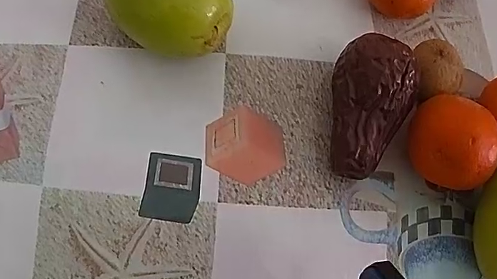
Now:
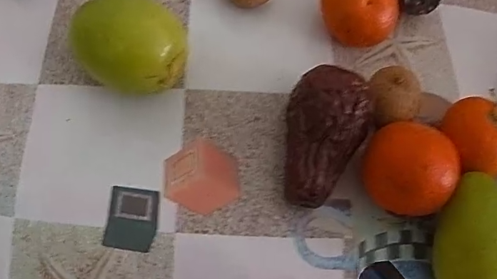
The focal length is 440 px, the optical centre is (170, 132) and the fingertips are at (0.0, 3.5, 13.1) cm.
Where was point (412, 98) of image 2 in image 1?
[455, 72]
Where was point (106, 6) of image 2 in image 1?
out of view
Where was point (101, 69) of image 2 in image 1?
[141, 29]
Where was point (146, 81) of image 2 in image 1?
[191, 42]
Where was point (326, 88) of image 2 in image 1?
[376, 56]
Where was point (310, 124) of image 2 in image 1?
[359, 92]
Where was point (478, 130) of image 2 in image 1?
out of view
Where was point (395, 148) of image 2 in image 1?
[442, 121]
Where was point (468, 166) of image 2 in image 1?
out of view
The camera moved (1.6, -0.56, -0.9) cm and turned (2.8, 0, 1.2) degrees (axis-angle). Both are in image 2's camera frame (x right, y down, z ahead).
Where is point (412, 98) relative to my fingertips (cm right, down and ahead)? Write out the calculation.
Match in image 1: (455, 72)
Lens distortion: too large to triangulate
Estimated depth ≈ 15.8 cm
Right of the camera ≈ 9.8 cm
Down from the camera ≈ -1.4 cm
Offset = (right, down, depth) - fingertips = (9.8, -1.4, 15.8) - (0.0, 3.5, 13.1) = (9.8, -4.9, 2.7) cm
Would closing now pinch that exact spot? no
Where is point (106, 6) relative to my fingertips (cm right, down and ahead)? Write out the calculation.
Match in image 1: out of view, so can't triangulate
Estimated depth ≈ 16.6 cm
Right of the camera ≈ -2.5 cm
Down from the camera ≈ -5.0 cm
Offset = (right, down, depth) - fingertips = (-2.5, -5.0, 16.6) - (0.0, 3.5, 13.1) = (-2.5, -8.5, 3.5) cm
Would closing now pinch that exact spot? no
